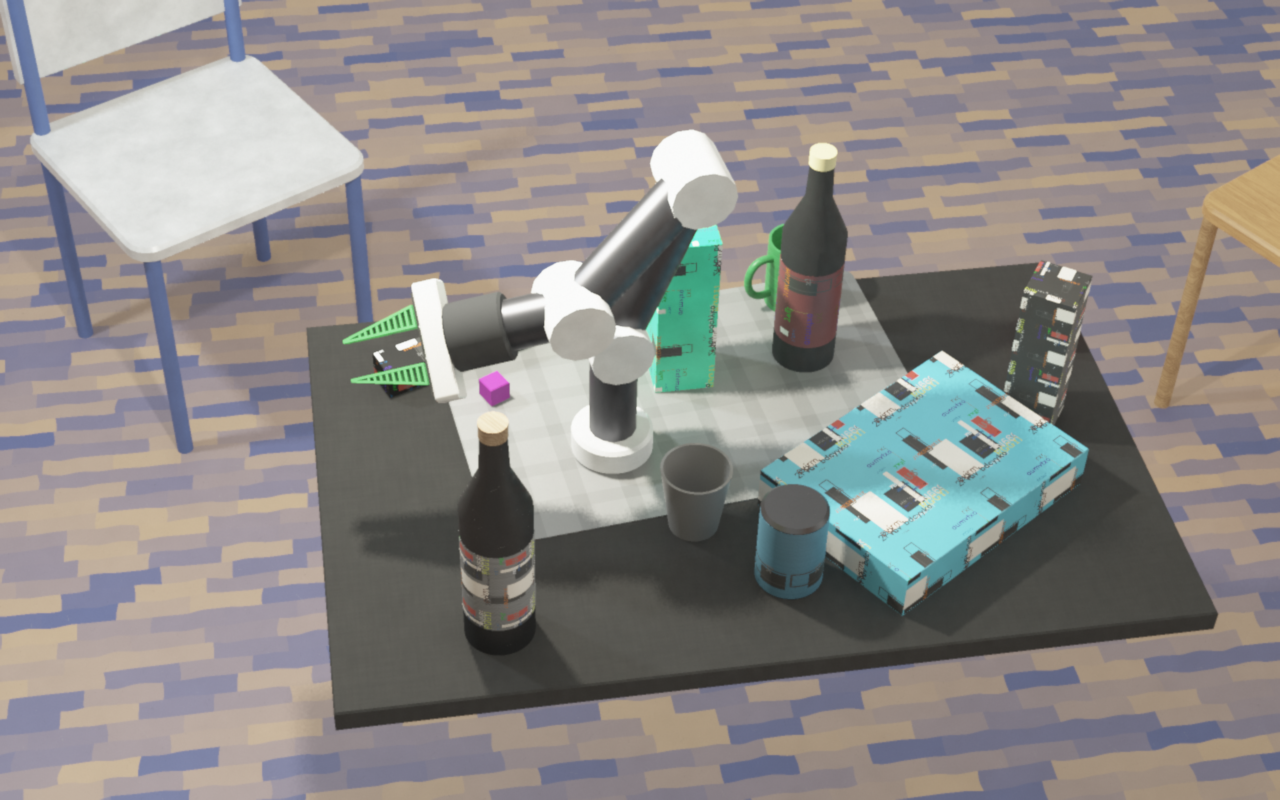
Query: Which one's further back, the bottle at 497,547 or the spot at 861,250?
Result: I think the spot at 861,250.
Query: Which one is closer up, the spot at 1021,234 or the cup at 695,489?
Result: The cup at 695,489 is nearer the lens.
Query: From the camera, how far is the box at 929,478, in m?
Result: I'd say 2.27 m.
